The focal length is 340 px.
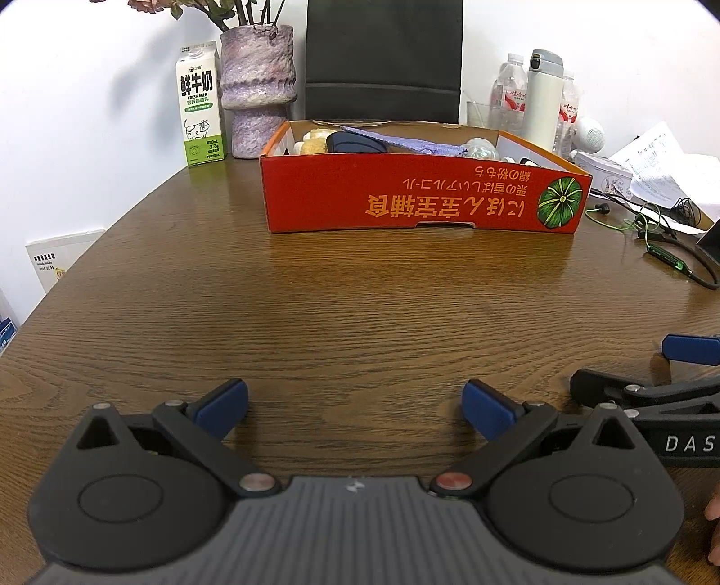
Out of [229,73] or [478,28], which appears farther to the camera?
[478,28]

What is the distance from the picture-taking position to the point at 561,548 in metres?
0.035

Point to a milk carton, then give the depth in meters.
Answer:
(201, 104), 0.464 meters

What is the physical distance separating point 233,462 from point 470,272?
0.721 feet

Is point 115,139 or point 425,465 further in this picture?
point 115,139

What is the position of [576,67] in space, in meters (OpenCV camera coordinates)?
(0.478, -0.510, 0.479)

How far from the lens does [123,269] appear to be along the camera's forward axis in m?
0.251

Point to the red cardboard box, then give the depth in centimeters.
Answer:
(405, 203), 27.9 centimeters

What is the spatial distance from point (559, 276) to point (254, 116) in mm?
501

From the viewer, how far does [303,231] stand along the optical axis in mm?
290

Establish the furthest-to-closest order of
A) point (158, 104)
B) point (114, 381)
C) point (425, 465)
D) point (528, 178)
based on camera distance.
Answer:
point (158, 104)
point (528, 178)
point (114, 381)
point (425, 465)

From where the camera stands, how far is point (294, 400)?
6.09 inches

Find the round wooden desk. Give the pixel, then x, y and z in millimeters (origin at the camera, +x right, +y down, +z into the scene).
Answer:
[315, 306], at (-26, 3, 211)

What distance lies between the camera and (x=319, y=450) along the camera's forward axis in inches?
5.28

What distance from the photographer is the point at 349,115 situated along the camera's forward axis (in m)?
0.488

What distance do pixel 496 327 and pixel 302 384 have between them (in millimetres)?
121

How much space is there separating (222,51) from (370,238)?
443 millimetres

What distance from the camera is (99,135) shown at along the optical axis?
1.787ft

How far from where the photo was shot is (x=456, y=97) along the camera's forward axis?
0.461 metres

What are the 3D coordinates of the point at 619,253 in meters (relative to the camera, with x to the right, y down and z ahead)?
(0.294, -0.054, 0.289)

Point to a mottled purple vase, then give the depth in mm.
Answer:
(259, 95), 444 mm
